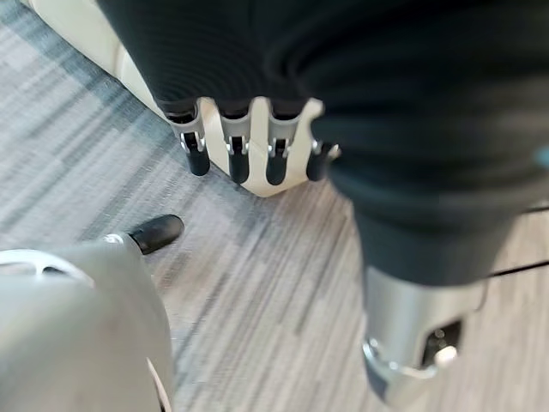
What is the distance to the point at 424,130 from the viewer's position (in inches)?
1.67

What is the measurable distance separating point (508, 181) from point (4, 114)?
73.0 cm

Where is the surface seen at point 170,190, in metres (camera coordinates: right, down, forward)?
(-0.245, -0.068, 0.601)

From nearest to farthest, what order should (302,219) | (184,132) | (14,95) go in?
1. (184,132)
2. (14,95)
3. (302,219)

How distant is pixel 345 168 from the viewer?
54 mm

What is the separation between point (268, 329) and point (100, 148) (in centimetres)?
55.1

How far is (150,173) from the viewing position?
23.07 inches

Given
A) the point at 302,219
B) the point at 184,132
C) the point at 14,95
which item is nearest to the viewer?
the point at 184,132

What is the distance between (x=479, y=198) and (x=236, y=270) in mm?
634

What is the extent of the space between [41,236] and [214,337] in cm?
39.0

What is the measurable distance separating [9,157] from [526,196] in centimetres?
70.1

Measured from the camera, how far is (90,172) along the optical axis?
53.8 cm

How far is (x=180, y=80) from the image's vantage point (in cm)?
6.4

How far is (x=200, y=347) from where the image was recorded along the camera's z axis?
0.593 metres

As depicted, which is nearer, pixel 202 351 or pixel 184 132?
pixel 184 132

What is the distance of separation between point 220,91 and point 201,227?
0.583 metres

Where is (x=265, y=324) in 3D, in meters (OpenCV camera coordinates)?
(-0.037, 0.259, 0.671)

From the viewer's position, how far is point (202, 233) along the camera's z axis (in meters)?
0.622

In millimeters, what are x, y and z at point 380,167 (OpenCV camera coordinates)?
(18, -10, 49)

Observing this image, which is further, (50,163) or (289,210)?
(289,210)

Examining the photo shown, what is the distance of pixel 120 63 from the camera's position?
520 millimetres

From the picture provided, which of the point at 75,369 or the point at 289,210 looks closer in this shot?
the point at 75,369

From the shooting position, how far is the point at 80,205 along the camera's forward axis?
0.526m
